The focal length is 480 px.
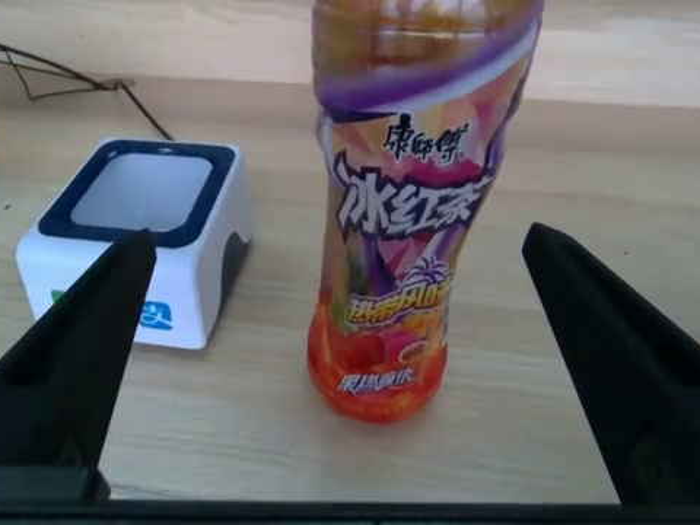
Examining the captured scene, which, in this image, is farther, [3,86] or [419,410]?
[3,86]

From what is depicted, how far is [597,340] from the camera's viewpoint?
0.10 meters

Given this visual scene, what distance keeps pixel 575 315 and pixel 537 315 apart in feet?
0.61

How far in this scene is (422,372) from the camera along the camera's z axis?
197 mm

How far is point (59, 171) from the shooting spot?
1.330ft

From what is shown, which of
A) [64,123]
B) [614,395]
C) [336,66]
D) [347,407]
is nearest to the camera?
[614,395]

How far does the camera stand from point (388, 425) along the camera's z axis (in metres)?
0.22

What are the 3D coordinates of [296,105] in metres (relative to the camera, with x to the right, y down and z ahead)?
(-0.059, -0.172, 0.519)

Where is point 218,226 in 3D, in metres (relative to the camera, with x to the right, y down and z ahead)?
(-0.070, -0.019, 0.246)

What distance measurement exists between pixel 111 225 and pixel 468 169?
18.5 centimetres

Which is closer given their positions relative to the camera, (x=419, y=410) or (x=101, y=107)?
(x=419, y=410)

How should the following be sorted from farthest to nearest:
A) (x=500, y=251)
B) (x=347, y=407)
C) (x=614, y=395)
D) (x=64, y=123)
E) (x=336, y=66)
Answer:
(x=64, y=123), (x=500, y=251), (x=347, y=407), (x=336, y=66), (x=614, y=395)

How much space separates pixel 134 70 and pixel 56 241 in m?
0.40

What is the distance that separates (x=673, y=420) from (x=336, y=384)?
13.9 centimetres

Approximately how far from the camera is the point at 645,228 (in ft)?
1.22

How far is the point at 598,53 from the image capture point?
1.603ft

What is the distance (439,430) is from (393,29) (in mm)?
170

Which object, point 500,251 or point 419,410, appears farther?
point 500,251

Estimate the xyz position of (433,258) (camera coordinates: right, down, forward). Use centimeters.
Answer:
(2.8, -0.1, 16.4)

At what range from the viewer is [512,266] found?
0.32 meters

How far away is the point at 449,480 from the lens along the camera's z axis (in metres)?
0.20

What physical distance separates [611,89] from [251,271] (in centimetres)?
42.8

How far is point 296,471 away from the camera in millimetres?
206
